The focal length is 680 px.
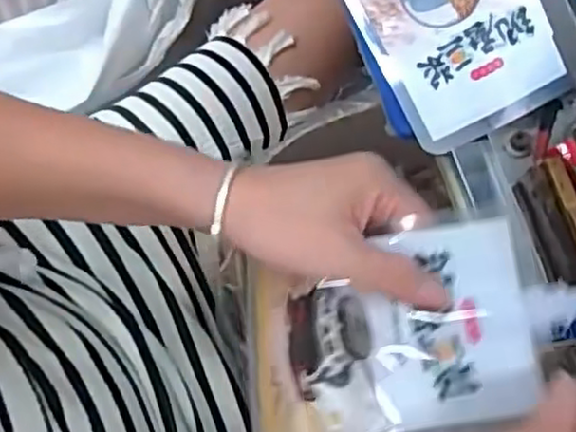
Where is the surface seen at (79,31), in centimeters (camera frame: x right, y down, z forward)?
(-22.2, -19.9, 73.3)

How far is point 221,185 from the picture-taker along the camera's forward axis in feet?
1.085

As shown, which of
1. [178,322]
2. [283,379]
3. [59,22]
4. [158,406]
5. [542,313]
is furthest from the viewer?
[59,22]

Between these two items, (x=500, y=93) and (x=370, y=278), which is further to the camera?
(x=500, y=93)

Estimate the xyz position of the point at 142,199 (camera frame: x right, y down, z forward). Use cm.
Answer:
(-7.0, -0.9, 33.9)

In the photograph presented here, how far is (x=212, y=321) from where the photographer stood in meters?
0.514

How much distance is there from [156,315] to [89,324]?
0.063 metres

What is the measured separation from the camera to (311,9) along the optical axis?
57.1 cm

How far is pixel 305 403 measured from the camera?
0.350 meters

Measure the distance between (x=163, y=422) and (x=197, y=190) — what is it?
191mm

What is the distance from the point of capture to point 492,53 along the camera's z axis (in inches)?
15.21

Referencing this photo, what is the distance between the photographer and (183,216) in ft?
1.122

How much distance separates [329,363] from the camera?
0.342 meters

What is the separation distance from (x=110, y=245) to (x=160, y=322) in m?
0.065

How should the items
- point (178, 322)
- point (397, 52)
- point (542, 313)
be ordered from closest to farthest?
point (542, 313) → point (397, 52) → point (178, 322)

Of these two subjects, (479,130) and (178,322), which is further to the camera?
(178,322)

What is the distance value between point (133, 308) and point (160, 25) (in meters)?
0.338

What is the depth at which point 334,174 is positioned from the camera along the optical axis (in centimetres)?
32.4

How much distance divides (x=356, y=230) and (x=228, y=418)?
0.237 m

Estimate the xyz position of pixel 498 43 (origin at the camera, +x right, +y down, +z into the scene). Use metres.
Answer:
(0.124, -0.101, 0.384)

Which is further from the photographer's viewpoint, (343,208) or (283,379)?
(283,379)

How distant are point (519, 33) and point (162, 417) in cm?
32.4

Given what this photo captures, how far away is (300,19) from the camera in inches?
22.20
